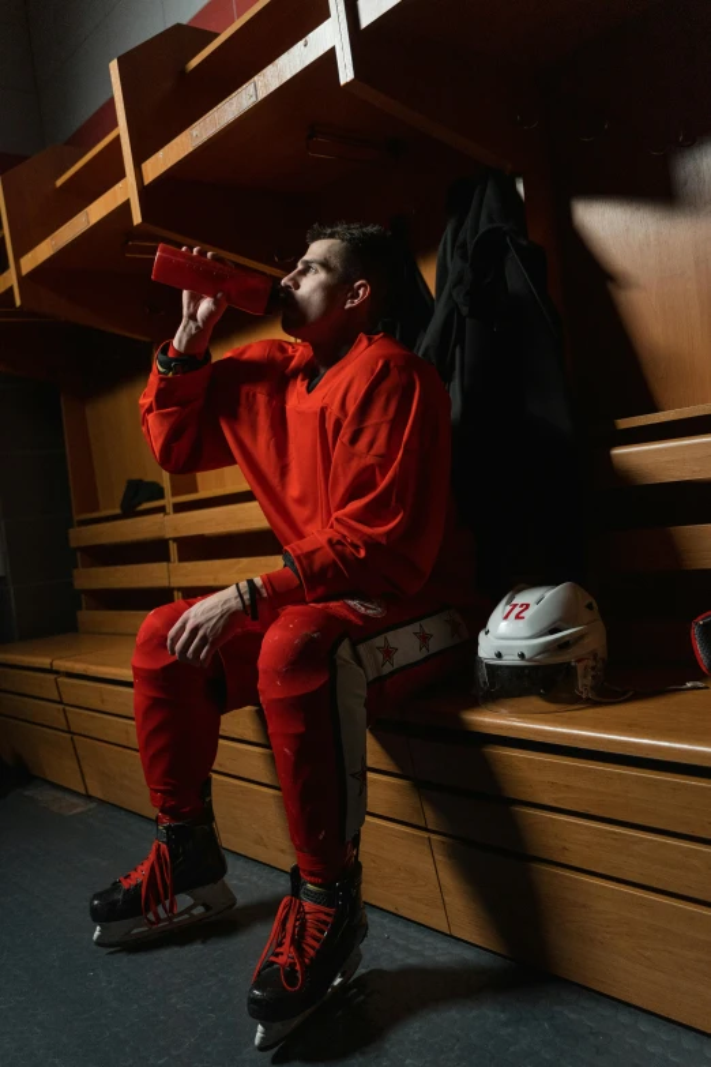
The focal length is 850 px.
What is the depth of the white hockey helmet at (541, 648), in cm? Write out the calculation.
Endpoints: (477, 641), (607, 641)
Real size ~ 22.3 cm
Size in pixels = 607 - 477 = 130 px
Distance from the camera = focal length * real size / size in pixels = 850 * 22.3 / 130 = 145.8 cm
